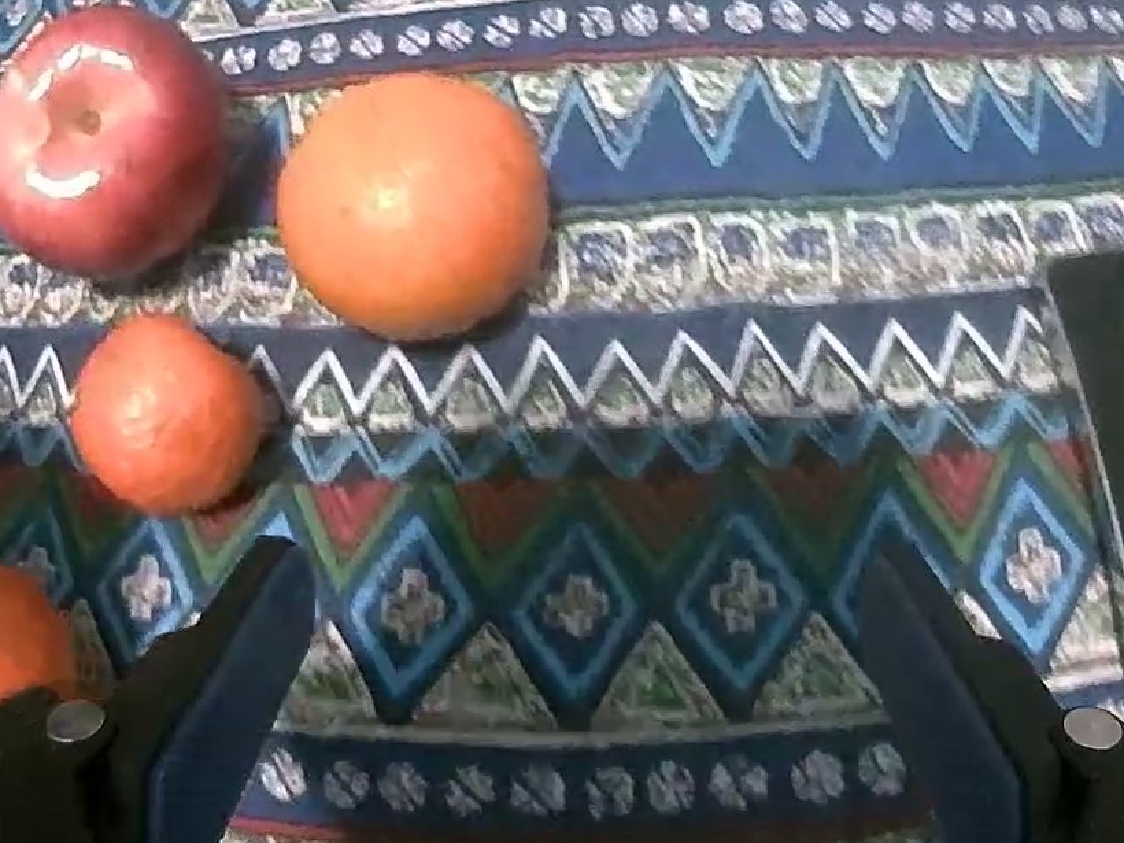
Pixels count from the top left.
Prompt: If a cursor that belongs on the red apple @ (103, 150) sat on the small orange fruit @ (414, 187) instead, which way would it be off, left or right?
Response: Right.

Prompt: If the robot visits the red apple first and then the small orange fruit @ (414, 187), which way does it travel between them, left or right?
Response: Right.

